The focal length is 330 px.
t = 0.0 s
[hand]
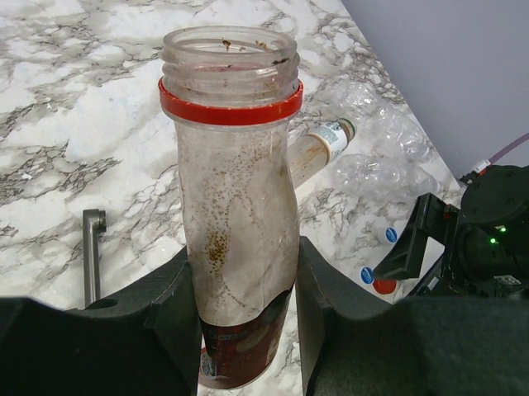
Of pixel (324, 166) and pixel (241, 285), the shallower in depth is pixel (241, 285).
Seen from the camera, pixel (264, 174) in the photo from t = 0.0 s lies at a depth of four inches.
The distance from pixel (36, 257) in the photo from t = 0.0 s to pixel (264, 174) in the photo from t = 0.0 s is thirteen inches.
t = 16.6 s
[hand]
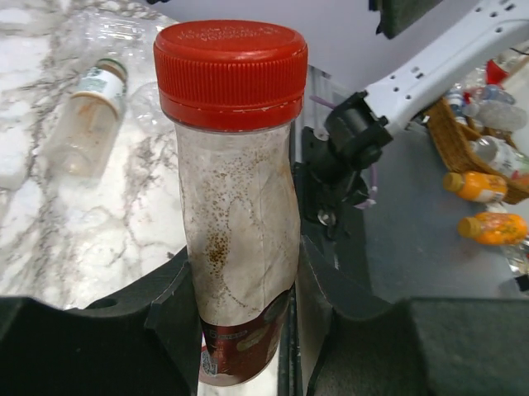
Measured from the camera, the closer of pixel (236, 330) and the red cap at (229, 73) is the red cap at (229, 73).
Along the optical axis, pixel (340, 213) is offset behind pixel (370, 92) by four inches.
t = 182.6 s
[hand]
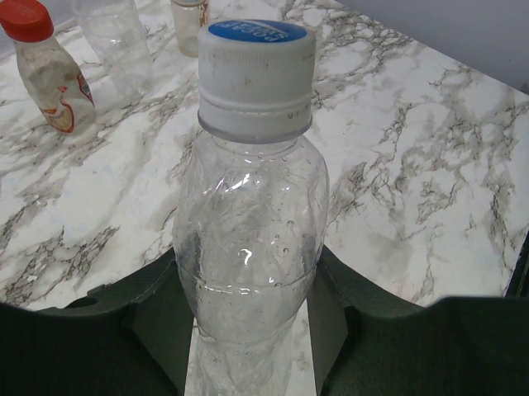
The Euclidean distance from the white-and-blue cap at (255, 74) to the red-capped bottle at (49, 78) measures fifteen inches.
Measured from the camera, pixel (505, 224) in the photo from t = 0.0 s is ten inches away.
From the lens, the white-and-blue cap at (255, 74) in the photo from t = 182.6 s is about three inches away.
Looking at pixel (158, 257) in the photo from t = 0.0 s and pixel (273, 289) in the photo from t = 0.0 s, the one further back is pixel (158, 257) in the photo from t = 0.0 s.
